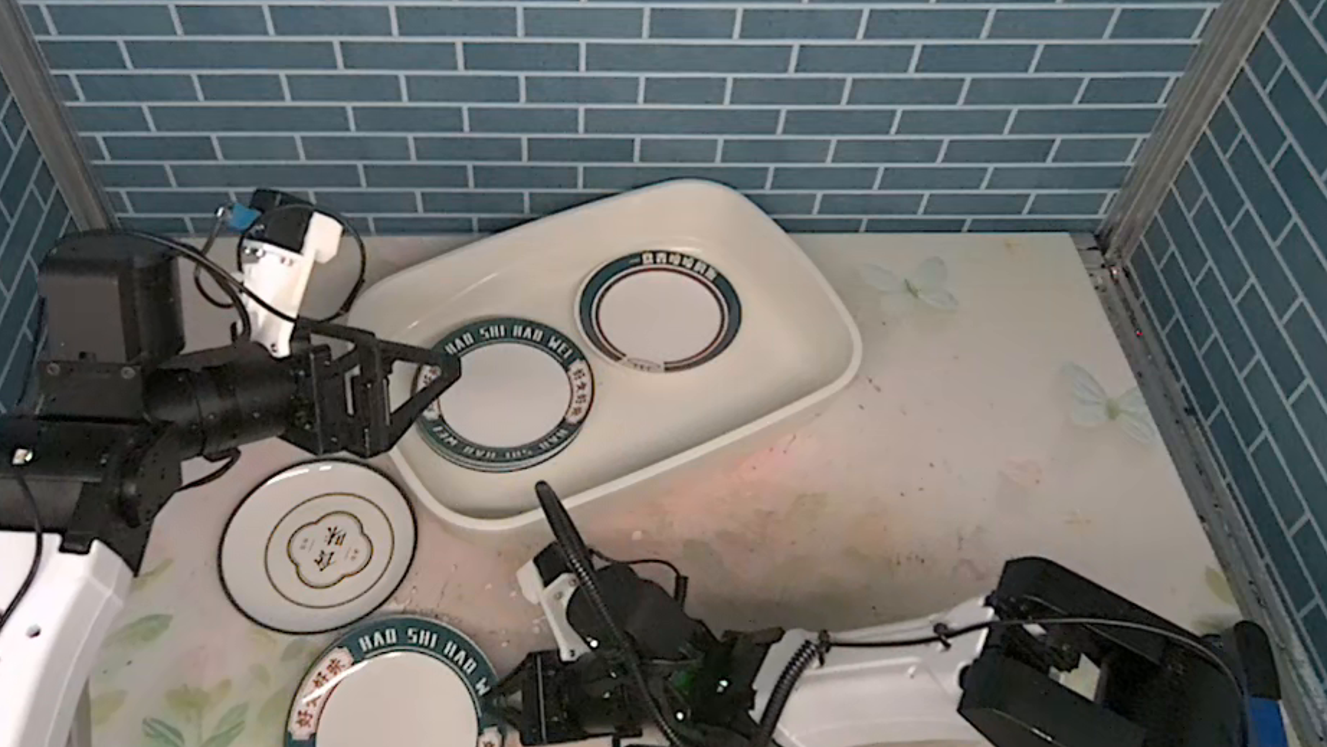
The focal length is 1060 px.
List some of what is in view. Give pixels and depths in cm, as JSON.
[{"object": "green red rimmed plate", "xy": [657, 313], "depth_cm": 116.4}, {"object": "white cloud-pattern plate", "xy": [310, 547], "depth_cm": 97.5}]
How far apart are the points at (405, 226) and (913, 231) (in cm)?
60.6
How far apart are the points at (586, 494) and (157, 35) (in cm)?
62.9
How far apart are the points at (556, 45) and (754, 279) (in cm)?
33.4
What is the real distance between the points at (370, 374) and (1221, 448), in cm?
94.1
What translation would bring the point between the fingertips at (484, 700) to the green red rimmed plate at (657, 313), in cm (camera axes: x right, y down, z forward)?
16.3, -31.8, 31.0
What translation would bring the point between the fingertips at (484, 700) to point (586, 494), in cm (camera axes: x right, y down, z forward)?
8.3, -15.6, 6.4
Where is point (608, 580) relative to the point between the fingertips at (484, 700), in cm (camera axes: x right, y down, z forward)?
9.6, -12.7, -13.2
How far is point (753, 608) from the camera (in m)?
0.96
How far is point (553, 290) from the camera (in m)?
1.15
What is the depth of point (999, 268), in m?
1.22
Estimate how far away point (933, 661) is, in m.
0.54
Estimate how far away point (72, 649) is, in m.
0.46
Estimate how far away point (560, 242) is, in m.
1.13
